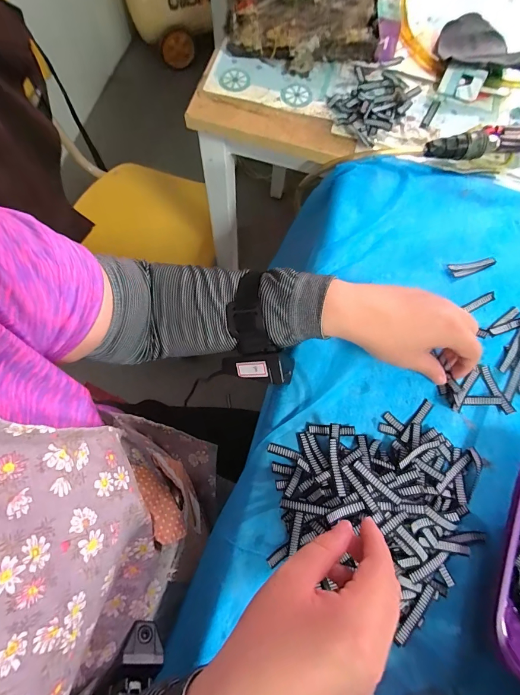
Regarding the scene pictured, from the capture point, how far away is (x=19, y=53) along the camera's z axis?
0.64 meters

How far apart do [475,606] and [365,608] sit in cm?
19.8

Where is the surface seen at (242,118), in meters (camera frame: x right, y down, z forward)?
(-0.024, -0.295, 0.459)

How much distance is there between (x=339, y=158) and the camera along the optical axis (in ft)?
1.47

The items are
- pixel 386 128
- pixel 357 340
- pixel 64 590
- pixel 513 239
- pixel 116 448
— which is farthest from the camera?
pixel 386 128

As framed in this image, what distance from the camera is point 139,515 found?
28.3cm

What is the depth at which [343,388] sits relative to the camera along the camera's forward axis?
0.35 meters

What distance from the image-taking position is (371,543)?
220 millimetres

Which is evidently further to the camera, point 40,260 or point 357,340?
point 357,340

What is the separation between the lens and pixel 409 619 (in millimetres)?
275

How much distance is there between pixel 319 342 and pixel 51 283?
24.7 cm

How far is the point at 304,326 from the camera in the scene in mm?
303

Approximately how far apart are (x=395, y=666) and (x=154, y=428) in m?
0.36

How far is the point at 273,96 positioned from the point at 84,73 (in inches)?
52.68

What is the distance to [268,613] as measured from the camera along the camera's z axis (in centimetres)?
18.9

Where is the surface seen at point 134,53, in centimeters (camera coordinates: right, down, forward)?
(-54.6, -126.0, 151.9)

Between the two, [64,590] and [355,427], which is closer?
[64,590]

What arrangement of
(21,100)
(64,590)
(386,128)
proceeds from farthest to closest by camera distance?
(21,100) → (386,128) → (64,590)

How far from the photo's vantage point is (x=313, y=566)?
210mm

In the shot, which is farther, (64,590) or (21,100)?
(21,100)

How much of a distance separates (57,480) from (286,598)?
0.16 meters

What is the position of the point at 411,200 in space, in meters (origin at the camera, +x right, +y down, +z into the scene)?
(0.174, -0.167, 0.409)

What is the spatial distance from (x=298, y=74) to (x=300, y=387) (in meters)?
0.43
